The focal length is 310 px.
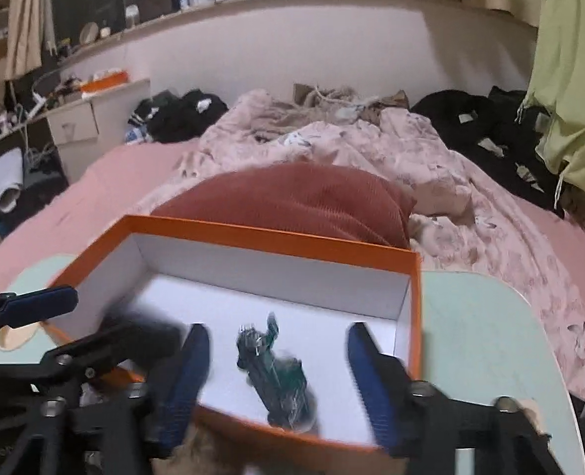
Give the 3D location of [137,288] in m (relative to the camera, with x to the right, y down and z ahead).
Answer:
(-0.145, 0.047, 0.258)

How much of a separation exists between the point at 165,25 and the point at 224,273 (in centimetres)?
146.3

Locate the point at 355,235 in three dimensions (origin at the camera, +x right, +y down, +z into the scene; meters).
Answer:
(0.063, -0.002, 0.303)

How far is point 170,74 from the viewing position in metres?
1.246

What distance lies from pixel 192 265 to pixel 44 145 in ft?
5.687

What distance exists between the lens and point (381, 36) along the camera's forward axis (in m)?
0.967

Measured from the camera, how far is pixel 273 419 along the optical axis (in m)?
0.148

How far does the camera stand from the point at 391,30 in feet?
3.096

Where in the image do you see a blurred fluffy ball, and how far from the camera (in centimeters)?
(199,465), 9.7 centimeters

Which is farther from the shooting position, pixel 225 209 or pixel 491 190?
pixel 491 190

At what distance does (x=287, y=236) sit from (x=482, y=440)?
0.545ft

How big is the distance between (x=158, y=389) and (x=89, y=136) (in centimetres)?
141.5

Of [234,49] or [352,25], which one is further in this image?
[234,49]

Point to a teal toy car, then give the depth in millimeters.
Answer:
[278,373], 148 millimeters

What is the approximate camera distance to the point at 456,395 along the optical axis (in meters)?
0.161

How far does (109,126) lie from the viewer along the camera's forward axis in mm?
1123

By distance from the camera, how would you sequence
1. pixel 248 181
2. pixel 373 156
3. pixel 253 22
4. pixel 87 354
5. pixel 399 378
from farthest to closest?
pixel 253 22 → pixel 373 156 → pixel 248 181 → pixel 87 354 → pixel 399 378

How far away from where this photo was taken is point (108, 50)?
121.2 centimetres

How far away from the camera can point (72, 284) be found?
190 millimetres
